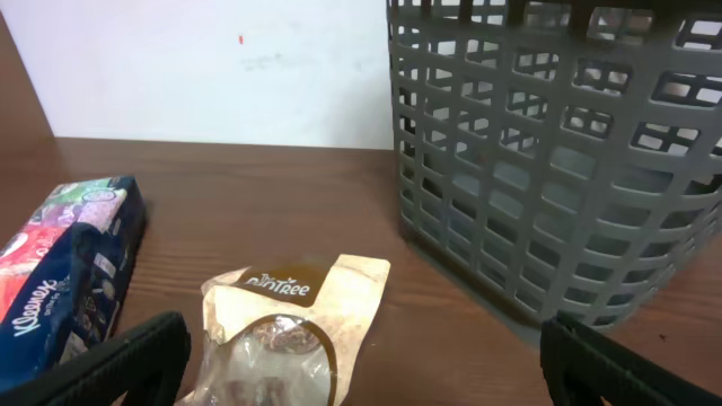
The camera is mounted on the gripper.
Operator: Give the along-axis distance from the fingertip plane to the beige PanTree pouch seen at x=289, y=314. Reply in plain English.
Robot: The fingertips would draw level with the beige PanTree pouch seen at x=289, y=314 after a forward move of 12.6 centimeters.
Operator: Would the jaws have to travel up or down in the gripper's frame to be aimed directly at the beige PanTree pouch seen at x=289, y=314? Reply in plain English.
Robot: In the end effector's frame, the vertical direction toward the beige PanTree pouch seen at x=289, y=314 is down.
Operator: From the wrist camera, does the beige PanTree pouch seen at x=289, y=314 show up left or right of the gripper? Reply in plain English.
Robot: Compared with the jaws, the beige PanTree pouch seen at x=289, y=314 is off to the left.
